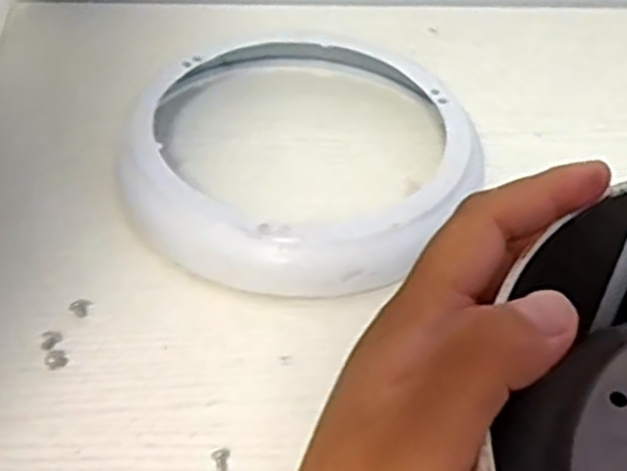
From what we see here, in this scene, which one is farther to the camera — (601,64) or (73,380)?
(601,64)

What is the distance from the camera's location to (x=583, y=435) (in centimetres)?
21.1

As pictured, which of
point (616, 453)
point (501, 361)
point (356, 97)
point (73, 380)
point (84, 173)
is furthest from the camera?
point (356, 97)

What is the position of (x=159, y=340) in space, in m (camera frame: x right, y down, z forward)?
(-0.070, 0.048, 0.366)

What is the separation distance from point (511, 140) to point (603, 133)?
0.213 feet

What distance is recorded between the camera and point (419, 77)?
475mm

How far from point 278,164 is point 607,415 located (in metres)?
0.278

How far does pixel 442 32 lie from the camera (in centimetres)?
58.0

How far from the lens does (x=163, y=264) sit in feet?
1.302

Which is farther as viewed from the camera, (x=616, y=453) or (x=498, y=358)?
(x=616, y=453)

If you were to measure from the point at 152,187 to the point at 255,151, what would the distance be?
92 millimetres

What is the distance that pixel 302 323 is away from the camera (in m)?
0.370

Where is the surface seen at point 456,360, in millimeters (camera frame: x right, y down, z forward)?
(30, 27, 168)

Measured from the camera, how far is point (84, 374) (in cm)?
35.0

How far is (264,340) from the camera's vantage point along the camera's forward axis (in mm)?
365

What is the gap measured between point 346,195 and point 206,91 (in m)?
0.133

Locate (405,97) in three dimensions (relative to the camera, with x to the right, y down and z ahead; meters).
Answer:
(0.060, -0.090, 0.512)

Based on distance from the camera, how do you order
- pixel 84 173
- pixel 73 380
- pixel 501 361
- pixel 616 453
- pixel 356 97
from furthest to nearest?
1. pixel 356 97
2. pixel 84 173
3. pixel 73 380
4. pixel 616 453
5. pixel 501 361

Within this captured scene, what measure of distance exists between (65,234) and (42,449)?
0.400 feet

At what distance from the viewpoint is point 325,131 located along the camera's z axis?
1.591 feet

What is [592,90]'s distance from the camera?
54.1cm

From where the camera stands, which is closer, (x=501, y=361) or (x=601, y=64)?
(x=501, y=361)

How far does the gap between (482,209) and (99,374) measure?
20.5 cm
